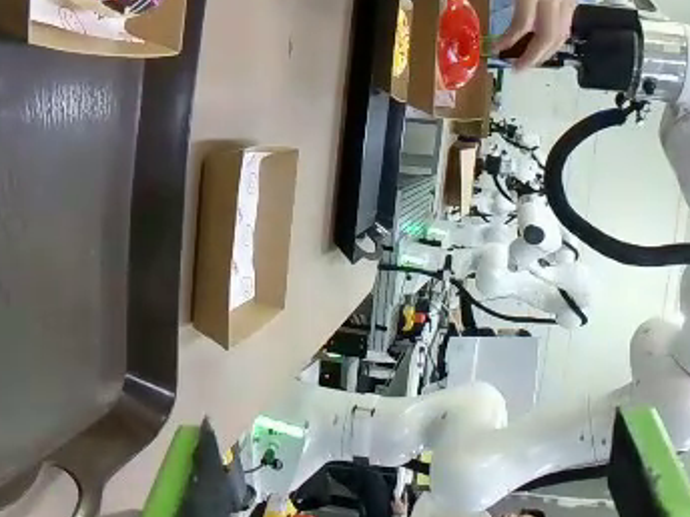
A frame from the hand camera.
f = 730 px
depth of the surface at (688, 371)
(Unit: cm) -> That's 74.2 centimeters.
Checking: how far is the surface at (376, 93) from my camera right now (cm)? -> It's 97.7 centimeters away.
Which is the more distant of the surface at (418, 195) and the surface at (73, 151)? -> The surface at (418, 195) is the more distant one.
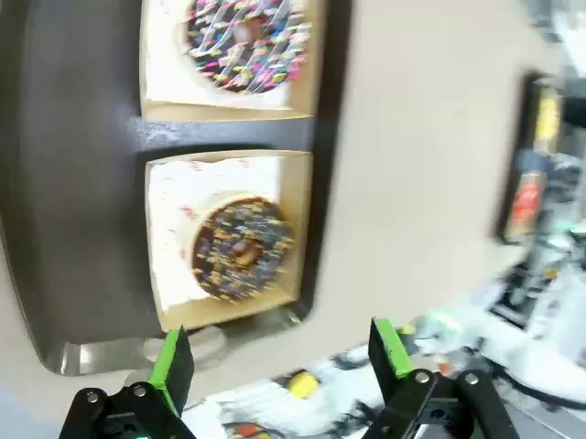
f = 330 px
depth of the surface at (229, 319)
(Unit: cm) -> That's 33.3 centimeters.
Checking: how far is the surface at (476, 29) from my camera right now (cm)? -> It's 40.9 centimeters away.
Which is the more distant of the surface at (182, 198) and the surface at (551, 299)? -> The surface at (551, 299) is the more distant one.
